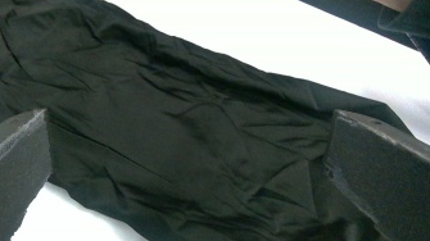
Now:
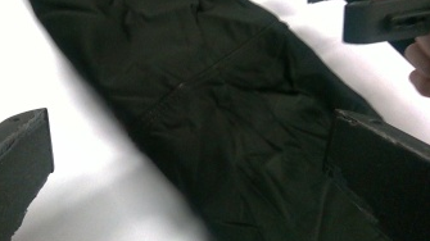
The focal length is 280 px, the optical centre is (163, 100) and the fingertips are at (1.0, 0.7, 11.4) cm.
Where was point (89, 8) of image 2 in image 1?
out of view
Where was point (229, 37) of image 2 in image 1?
[39, 28]
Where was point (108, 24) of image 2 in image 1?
out of view
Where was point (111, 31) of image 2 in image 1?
out of view
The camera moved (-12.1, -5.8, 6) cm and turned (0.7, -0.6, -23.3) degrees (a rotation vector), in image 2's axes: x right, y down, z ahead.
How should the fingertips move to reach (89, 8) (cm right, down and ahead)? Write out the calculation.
Same point in image 1: out of view, so can't triangulate
Estimated depth: about 16.0 cm
Right of the camera = (x - centre x) * depth / focal length = (89 - 163) * 16.0 / 280 = -4.2 cm
Down from the camera = (y - centre y) * depth / focal length = (8 - 100) * 16.0 / 280 = -5.3 cm
Offset = (right, down, depth) - fingertips = (-4.2, -5.3, 16.0) - (1.0, 0.7, 11.4) = (-5.2, -6.0, 4.6) cm
If I closed now, would that point be between the fingertips? no
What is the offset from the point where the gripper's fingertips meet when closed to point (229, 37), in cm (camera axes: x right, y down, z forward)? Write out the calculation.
Same point in image 1: (39, 28)
Lens distortion: small
Without the rotation = (39, 28) rotated by (-0.7, 0.6, 23.3) degrees = (80, -10)
Shift in x = 80 - 229 = -149 px
Pixels from centre = 80 - 163 = -83 px
Depth = (focal length * move right - pixels from centre * move ahead) / shift = (280 * (-12.1) - (-83) * 6) / (-149) = (-3388 - (-498)) / (-149) = -2890 / (-149) = 19.4 cm
Right of the camera = (x - centre x) * depth / focal length = (229 - 163) * 19.4 / 280 = 4.6 cm
Down from the camera = (y - centre y) * depth / focal length = (37 - 100) * 19.4 / 280 = -4.4 cm
Offset = (right, down, depth) - fingertips = (4.6, -4.4, 19.4) - (1.0, 0.7, 11.4) = (3.6, -5.1, 8.0) cm
If I closed now, would that point be between the fingertips? no
